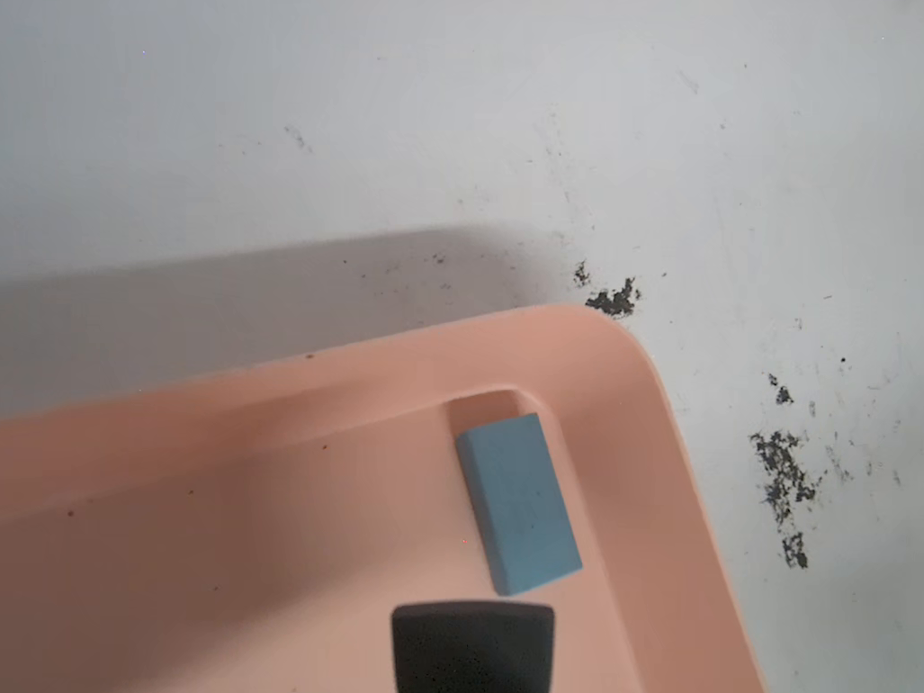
1. gripper aperture needed for the blue eraser at 531,555?
roughly 0.026 m
2. From where this photo was taken, how far away is the blue eraser at 531,555?
roughly 0.167 m
